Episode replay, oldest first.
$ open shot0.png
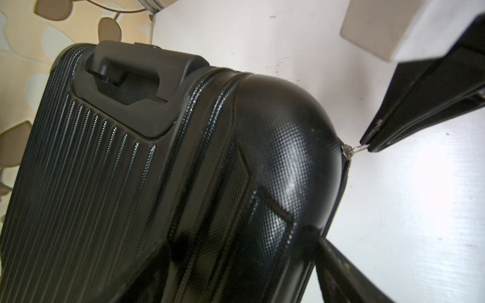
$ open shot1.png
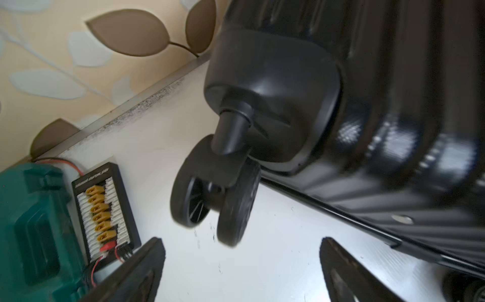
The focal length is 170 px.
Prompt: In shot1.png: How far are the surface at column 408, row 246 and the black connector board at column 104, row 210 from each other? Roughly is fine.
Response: About 37cm apart.

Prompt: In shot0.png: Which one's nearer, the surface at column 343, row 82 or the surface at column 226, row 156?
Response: The surface at column 226, row 156 is closer to the camera.

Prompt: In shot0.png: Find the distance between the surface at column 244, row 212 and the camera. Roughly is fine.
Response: It's about 8cm away.

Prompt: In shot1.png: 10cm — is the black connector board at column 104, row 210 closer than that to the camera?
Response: no

